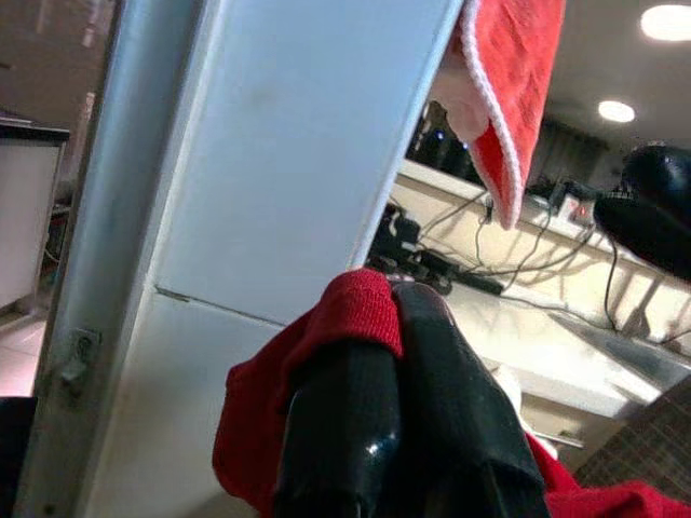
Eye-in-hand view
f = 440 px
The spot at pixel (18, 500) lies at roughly 34.7 centimeters from the camera.
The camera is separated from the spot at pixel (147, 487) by 31.8 centimeters.
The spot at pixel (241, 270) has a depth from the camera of 28.3 centimeters.
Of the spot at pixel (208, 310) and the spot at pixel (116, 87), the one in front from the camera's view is the spot at pixel (116, 87).
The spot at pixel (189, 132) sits 25.2 centimeters from the camera.
